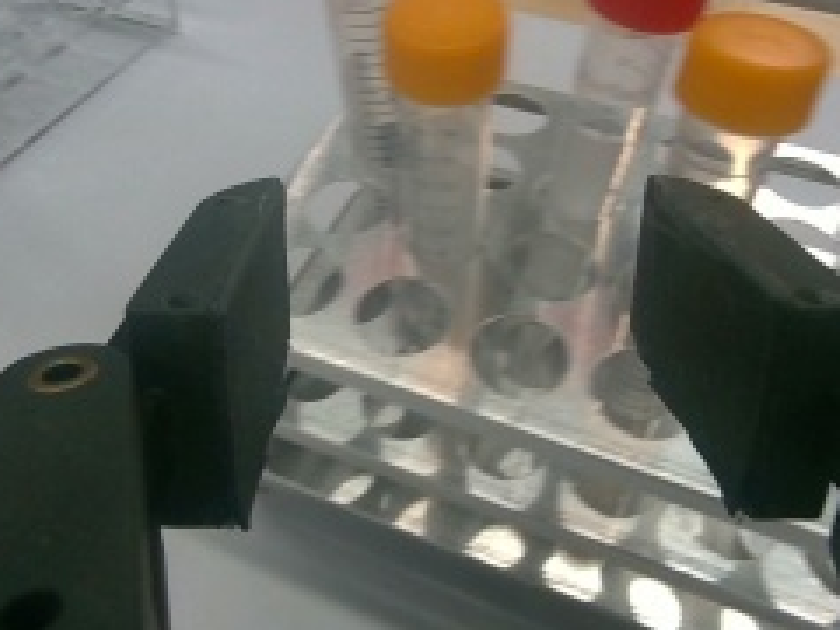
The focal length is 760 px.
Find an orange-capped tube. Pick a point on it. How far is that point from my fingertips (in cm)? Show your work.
Where the fingertips would meet: at (468, 288), depth ≈ 11.2 cm
Orange-capped tube: at (757, 61), depth ≈ 11.0 cm
Forward = object depth - fingertip depth = 11.0 - 11.2 = -0.2 cm
Right of the fingertips ≈ 4.2 cm
Down from the fingertips ≈ -3.3 cm
Distance = sqrt(forward^2 + right^2 + down^2) = sqrt((-0.2)^2 + 4.2^2 + (-3.3)^2) = 5.3 cm
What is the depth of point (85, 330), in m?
0.239
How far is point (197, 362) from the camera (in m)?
0.074
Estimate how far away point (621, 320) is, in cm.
14.6
